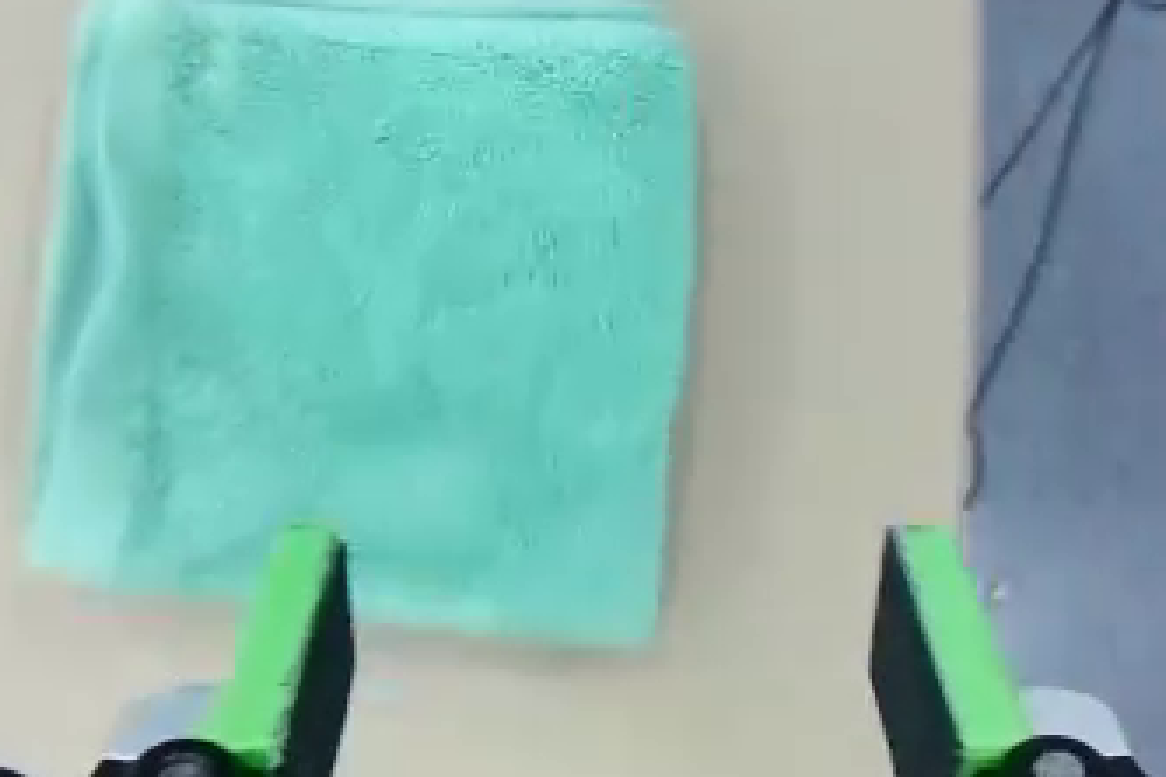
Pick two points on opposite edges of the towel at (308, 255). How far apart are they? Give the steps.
True size ≈ 17.4 cm
Edges: (55, 225), (691, 302)
Size in the image = sqrt((691 - 55)^2 + (302 - 225)^2) = 641 px
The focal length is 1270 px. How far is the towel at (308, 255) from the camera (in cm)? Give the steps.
Distance = focal length * true size / size in the image = 1270 * 17.4 / 641 = 34.5 cm
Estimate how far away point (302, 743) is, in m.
0.117
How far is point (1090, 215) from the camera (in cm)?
127.2
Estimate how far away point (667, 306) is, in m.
0.333
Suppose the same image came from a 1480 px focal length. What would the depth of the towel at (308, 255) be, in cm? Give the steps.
Distance = focal length * true size / size in the image = 1480 * 17.4 / 641 = 40.2 cm
